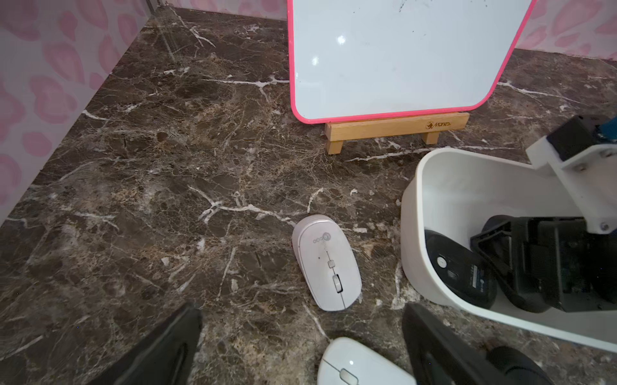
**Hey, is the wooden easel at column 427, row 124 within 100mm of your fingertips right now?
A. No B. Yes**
A

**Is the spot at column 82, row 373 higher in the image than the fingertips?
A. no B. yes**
A

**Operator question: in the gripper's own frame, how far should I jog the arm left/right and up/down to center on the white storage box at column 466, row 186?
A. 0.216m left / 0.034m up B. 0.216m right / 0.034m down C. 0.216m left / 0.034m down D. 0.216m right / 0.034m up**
B

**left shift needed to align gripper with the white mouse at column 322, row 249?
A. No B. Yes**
A

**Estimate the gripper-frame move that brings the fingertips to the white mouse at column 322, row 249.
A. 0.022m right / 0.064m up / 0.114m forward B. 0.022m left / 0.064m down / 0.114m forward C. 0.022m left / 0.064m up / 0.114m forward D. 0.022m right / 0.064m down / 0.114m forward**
D

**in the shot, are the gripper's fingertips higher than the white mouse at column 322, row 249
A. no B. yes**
A

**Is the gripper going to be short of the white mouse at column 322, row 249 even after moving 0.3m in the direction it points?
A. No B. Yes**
A

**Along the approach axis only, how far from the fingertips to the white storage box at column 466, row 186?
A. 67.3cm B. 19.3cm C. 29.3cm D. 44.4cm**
B

